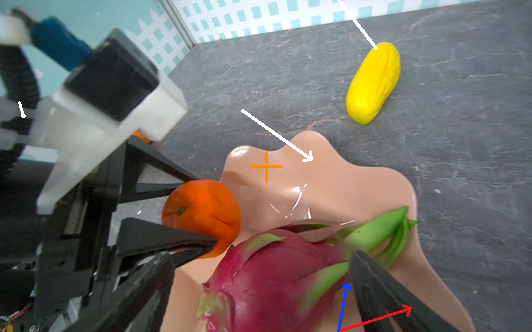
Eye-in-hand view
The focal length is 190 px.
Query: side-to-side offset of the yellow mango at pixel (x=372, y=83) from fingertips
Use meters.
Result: 0.155 metres right
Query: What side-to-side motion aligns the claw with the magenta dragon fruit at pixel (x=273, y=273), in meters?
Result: 0.010 metres right
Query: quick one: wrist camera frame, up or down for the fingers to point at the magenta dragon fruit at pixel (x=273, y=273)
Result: down
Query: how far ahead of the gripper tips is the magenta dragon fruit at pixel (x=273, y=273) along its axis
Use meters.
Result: 0.026 metres
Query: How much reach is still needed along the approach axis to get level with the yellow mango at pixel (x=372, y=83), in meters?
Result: 0.206 metres
